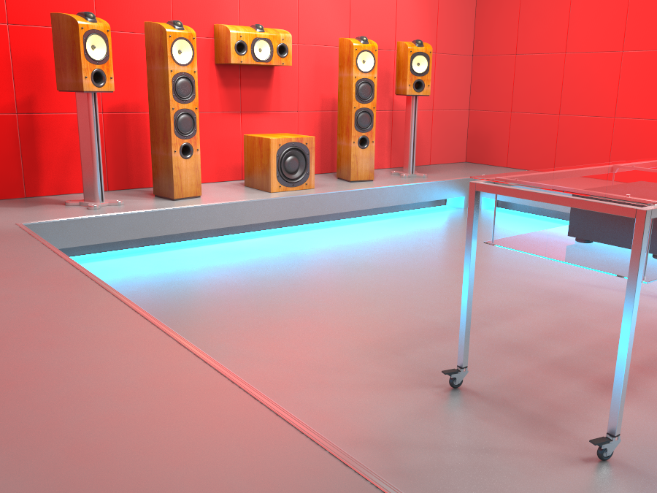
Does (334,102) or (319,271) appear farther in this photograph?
(334,102)

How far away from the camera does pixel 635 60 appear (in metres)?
4.88

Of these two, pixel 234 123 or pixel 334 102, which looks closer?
pixel 234 123

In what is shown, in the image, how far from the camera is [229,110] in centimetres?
469

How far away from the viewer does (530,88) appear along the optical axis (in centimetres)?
564

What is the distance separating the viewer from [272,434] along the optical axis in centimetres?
133

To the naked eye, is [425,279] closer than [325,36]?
Yes

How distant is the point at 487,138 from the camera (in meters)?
6.09

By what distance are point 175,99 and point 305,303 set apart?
1.67 m

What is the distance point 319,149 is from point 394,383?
11.1 feet

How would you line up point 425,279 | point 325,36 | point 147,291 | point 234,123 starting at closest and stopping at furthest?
point 147,291 < point 425,279 < point 234,123 < point 325,36

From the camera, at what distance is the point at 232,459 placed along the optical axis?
4.07 ft

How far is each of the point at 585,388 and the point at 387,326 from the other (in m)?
0.82

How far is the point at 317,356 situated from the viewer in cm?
234

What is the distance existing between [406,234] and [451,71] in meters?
2.36

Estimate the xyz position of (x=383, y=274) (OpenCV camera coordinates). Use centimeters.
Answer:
(29, 15, 336)

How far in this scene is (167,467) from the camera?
1.21m

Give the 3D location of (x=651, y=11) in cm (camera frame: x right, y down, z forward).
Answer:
(238, -173, 473)

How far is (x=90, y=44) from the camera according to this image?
354cm

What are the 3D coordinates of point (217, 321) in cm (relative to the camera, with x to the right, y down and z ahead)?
(-45, 31, 267)

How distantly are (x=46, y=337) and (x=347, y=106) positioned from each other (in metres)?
3.35

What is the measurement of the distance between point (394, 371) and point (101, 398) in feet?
3.45

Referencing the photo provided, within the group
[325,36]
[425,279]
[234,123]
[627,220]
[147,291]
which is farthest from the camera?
[325,36]
